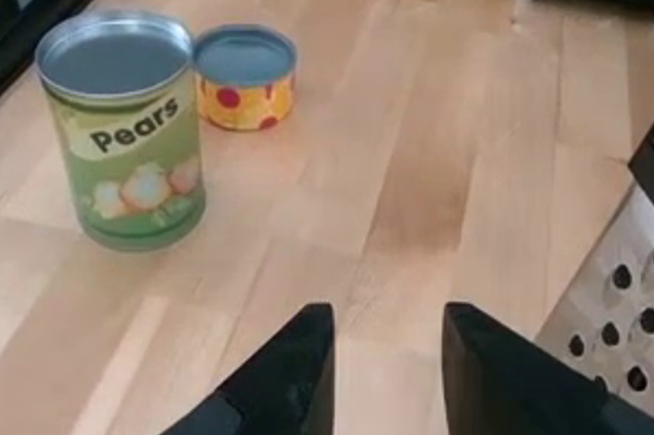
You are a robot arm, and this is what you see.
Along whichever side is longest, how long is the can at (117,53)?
11.3 cm
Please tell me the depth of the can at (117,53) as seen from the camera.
31.0 cm
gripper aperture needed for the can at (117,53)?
6.0 cm
